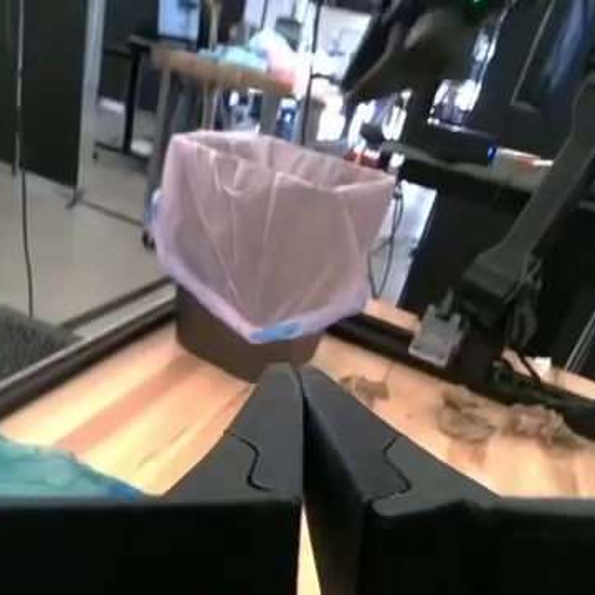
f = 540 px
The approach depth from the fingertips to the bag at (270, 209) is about 41 centimeters.
